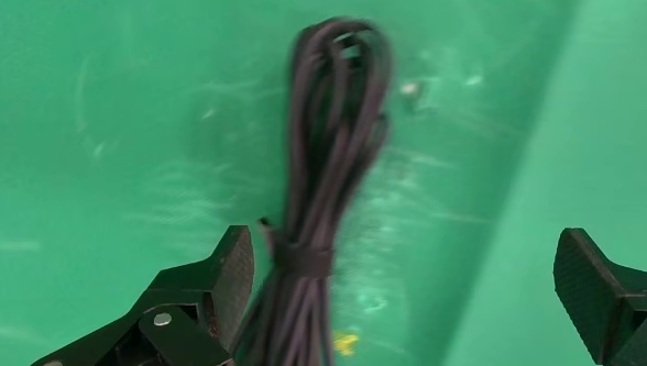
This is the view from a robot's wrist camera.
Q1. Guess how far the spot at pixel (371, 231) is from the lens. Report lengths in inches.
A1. ~8.7in

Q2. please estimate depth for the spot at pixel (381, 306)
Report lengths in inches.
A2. ~9.2in

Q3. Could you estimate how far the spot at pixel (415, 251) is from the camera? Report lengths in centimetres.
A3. ~22.2cm

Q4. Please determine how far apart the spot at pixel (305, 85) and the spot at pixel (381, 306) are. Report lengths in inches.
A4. ~4.6in

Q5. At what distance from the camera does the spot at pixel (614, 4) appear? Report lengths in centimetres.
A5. ~18.7cm

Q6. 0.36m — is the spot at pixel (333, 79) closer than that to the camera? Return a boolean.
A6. true

